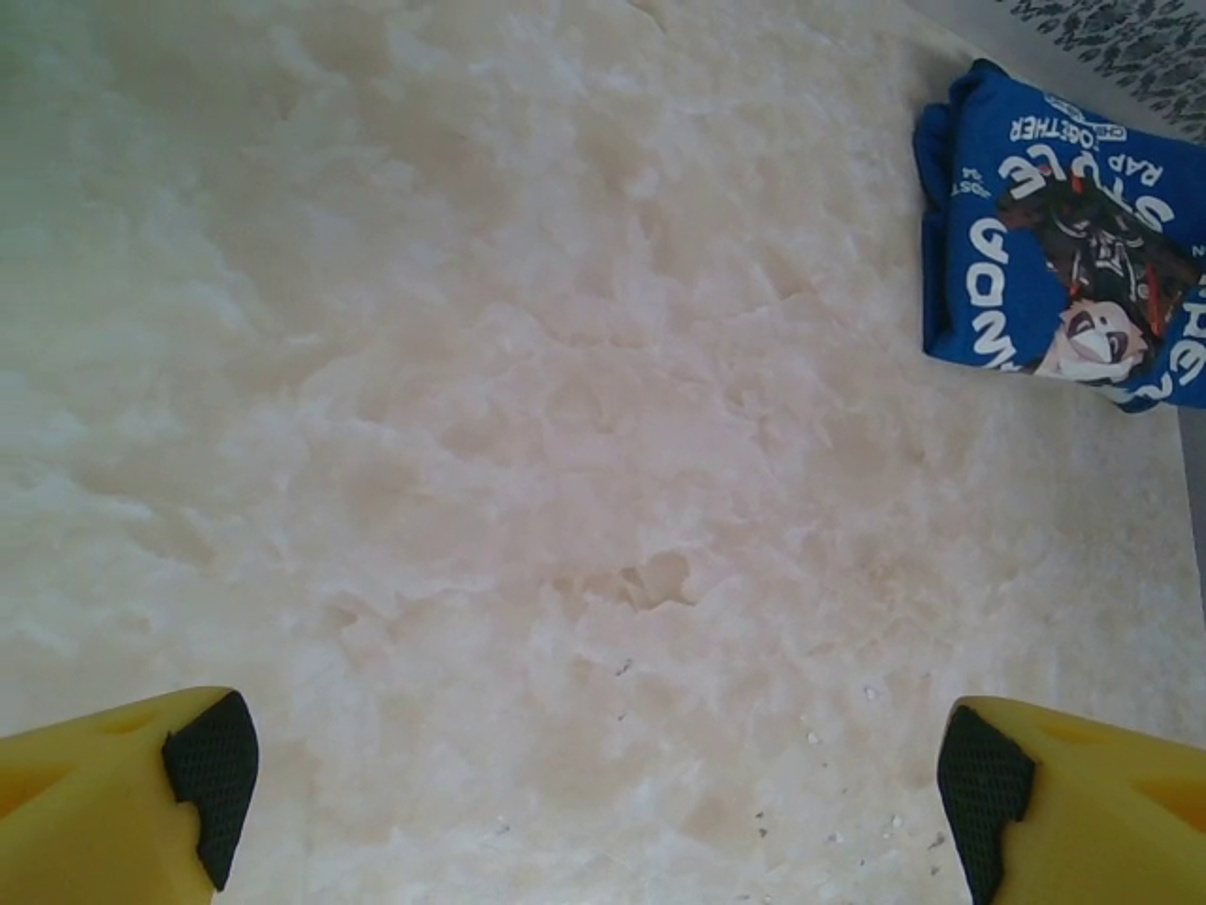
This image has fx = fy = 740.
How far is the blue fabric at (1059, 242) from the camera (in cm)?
53.4
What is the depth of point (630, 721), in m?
0.337
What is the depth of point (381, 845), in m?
0.276
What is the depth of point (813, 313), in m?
0.440
